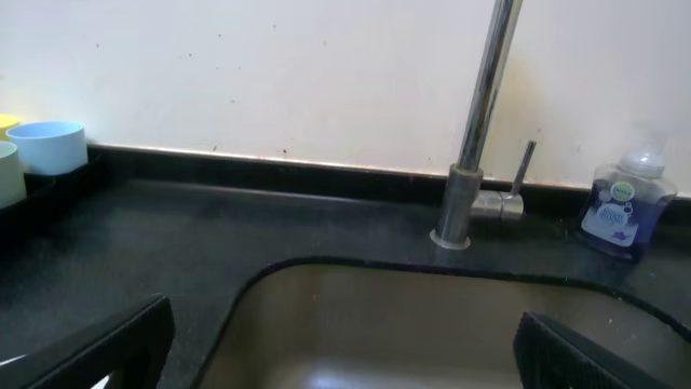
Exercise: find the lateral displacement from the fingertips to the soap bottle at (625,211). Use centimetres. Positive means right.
+29.0
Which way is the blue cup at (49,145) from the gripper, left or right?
left
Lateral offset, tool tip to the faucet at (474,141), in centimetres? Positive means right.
+11.1
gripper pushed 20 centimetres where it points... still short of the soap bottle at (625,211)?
Yes
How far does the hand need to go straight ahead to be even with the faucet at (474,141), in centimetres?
26.6
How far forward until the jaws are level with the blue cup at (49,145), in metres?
0.264
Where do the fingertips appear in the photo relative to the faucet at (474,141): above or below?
Below
